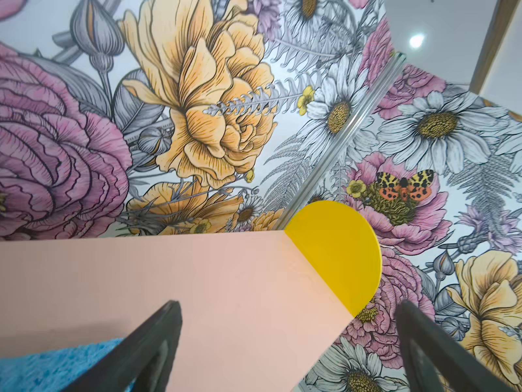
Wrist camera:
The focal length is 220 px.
For the fingertips to be even with the bare pink board at (70, 293), the arm must advance 5.4 cm.
In this image, the bare pink board at (70, 293) sits on the gripper's left.
